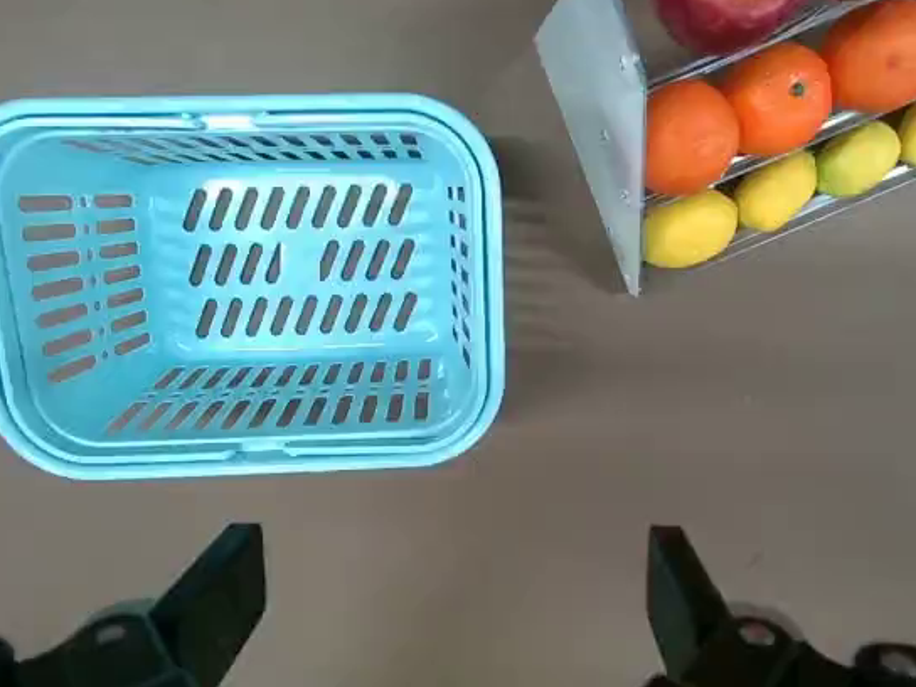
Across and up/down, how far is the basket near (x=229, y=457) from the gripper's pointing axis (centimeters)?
Left by 16.7 cm and down by 6.8 cm
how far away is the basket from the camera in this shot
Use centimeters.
~42.0 cm
